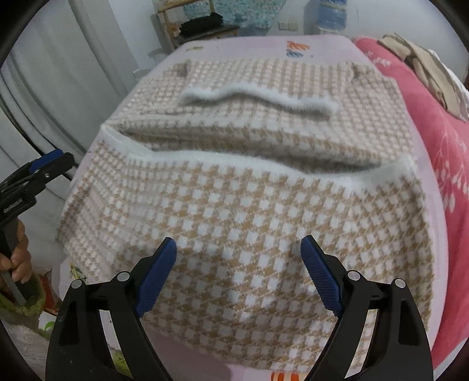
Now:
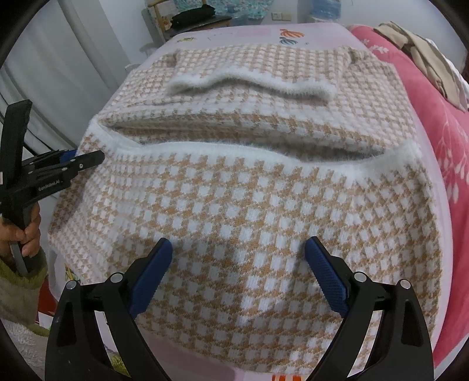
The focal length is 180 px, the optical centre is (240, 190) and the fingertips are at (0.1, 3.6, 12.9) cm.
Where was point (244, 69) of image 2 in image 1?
[252, 84]
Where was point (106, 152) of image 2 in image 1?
[116, 155]
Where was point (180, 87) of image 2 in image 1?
[191, 98]
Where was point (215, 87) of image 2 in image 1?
[225, 100]
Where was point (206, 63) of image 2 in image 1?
[216, 75]
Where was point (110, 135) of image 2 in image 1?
[120, 140]
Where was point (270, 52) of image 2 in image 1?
[277, 67]
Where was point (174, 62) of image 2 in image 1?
[184, 72]
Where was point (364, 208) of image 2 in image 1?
[360, 217]
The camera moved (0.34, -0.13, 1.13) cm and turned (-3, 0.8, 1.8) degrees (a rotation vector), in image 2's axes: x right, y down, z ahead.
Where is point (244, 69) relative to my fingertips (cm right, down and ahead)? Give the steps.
In image 1: (252, 84)
Lens distortion: too large to triangulate
Depth ~ 14.2 cm
Right of the camera ~ 0.3 cm
Down from the camera ~ -11.5 cm
From the fingertips = (right, down, depth) - fingertips = (0.3, -11.5, 14.2) - (0.1, 3.6, 12.9) = (0.2, -15.1, 1.3) cm
Between the fingers? no
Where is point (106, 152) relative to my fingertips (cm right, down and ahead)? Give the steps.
In image 1: (116, 155)
Lens distortion: too large to triangulate
Depth ~ 15.3 cm
Right of the camera ~ -14.7 cm
Down from the camera ~ -4.1 cm
From the fingertips = (right, down, depth) - fingertips = (-14.7, -4.1, 15.3) - (0.1, 3.6, 12.9) = (-14.8, -7.7, 2.4) cm
Between the fingers? no
